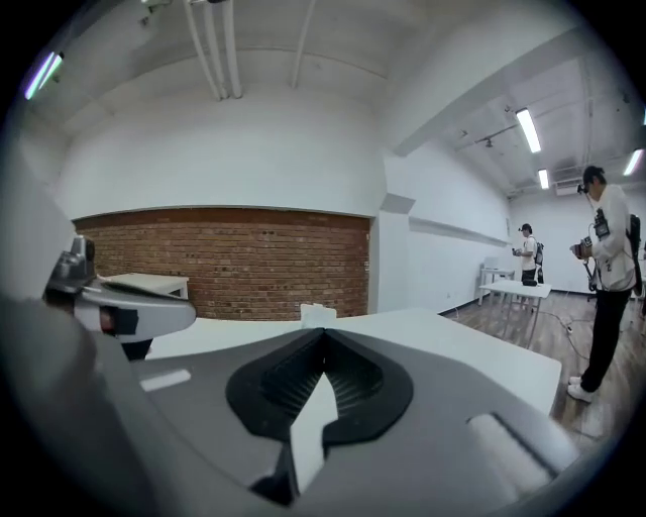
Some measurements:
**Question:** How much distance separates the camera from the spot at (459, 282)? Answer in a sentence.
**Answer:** The camera sees the spot at (459, 282) at a depth of 2.18 m.

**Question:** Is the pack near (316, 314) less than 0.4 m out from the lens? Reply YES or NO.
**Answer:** YES

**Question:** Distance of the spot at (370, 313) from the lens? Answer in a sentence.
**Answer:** The distance between the lens and the spot at (370, 313) is 1.61 m.

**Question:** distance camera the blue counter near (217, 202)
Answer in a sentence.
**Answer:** I can't see the blue counter here.

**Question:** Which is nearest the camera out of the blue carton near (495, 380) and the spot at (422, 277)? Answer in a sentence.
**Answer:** There isn't a blue carton in this view.

